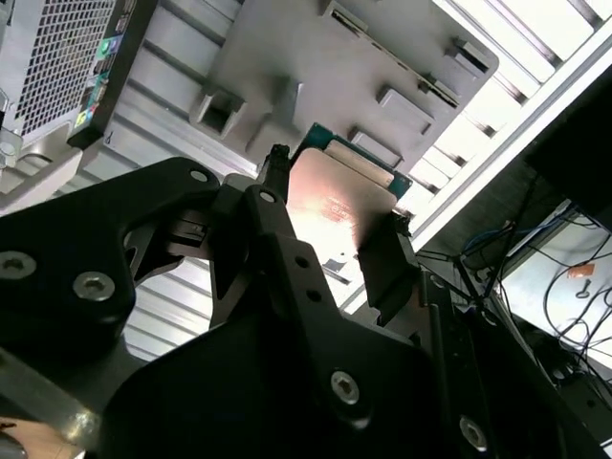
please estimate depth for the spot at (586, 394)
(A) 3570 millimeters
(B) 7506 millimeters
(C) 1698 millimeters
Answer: (C) 1698 millimeters
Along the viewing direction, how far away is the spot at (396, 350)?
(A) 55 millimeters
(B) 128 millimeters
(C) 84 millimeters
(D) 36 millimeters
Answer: (C) 84 millimeters
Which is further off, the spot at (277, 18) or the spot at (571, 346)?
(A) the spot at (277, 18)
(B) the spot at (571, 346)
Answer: (B) the spot at (571, 346)
